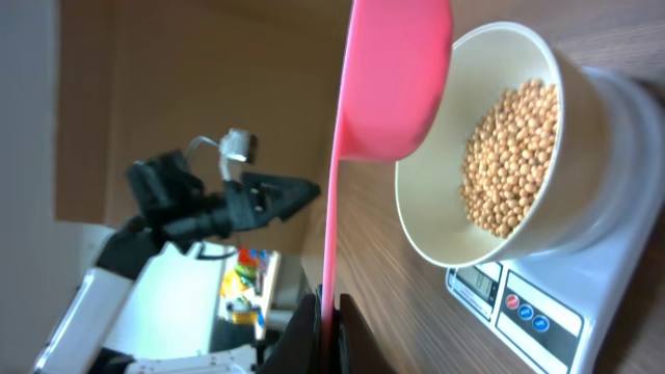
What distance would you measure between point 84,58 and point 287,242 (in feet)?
2.44

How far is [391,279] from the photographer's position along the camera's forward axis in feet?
1.66

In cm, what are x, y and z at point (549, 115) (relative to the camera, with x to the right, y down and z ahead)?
(15.3, -4.9, 23.3)

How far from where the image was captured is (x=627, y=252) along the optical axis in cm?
19.9

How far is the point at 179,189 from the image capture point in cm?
42.2

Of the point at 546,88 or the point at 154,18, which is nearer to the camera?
the point at 546,88

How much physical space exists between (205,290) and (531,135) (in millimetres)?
2924

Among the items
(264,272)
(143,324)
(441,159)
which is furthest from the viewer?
(143,324)

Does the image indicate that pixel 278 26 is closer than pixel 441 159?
No

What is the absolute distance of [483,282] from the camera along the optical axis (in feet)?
1.00

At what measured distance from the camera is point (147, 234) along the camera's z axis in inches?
16.32

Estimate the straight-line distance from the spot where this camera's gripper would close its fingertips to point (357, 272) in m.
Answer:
0.55

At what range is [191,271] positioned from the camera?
8.904ft

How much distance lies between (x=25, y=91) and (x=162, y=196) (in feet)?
8.90

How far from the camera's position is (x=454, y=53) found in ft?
0.83

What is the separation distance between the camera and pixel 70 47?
2.714ft

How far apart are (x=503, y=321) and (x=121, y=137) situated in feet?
3.26

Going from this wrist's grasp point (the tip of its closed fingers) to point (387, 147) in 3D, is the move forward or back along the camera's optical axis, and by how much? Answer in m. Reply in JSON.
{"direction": "forward", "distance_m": 0.027}

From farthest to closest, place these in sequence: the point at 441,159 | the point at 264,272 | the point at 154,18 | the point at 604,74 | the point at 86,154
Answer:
the point at 264,272, the point at 86,154, the point at 154,18, the point at 441,159, the point at 604,74

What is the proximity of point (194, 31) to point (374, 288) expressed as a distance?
0.78 metres

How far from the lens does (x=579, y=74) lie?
18.6 centimetres

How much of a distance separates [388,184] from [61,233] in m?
2.92

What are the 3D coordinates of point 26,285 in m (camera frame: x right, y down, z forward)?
(-2.307, 0.753, 2.544)

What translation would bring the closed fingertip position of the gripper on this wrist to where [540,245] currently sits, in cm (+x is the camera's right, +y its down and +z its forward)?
(13.1, 0.2, 11.1)

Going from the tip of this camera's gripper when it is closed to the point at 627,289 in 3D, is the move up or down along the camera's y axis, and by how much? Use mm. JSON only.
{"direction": "down", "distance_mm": 31}

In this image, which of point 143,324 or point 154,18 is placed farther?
point 143,324

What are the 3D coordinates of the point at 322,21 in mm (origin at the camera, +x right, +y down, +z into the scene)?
(-18, -457, 927)
